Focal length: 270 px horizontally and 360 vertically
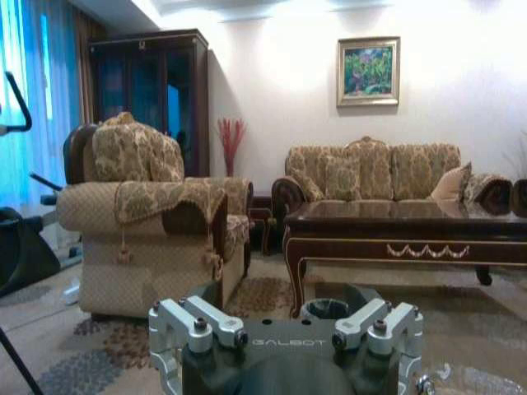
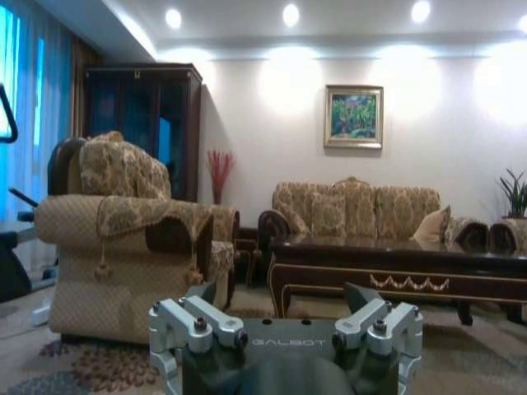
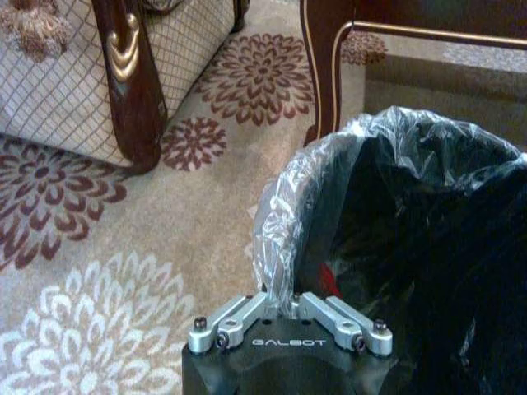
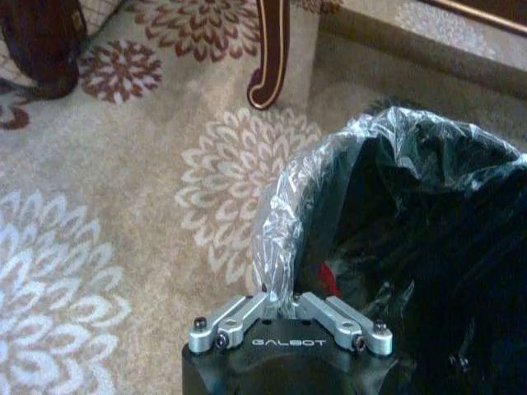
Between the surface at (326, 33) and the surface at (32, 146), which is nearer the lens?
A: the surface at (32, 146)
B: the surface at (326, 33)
A
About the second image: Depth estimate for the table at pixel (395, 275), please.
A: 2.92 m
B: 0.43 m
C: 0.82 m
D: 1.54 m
D
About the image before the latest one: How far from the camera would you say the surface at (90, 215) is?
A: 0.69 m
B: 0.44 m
A
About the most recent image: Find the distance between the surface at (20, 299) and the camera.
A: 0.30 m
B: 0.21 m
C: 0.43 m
C
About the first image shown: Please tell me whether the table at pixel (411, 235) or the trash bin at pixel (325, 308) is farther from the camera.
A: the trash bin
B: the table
B
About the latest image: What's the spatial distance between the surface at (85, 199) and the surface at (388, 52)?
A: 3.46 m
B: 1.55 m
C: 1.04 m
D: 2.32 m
C
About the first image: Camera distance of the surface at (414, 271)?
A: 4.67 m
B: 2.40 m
B
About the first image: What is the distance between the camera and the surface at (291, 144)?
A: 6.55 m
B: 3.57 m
B
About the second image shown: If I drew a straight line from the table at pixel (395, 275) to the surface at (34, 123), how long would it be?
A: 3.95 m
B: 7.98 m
A
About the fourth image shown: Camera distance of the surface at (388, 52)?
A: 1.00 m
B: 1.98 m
A
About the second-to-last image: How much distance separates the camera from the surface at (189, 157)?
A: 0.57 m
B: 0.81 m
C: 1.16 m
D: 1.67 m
B
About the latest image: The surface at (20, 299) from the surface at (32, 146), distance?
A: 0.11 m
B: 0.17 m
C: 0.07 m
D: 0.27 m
D
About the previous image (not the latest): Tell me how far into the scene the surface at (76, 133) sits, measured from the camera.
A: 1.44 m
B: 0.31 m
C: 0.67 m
C
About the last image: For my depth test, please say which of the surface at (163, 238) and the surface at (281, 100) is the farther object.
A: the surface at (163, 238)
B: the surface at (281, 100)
B
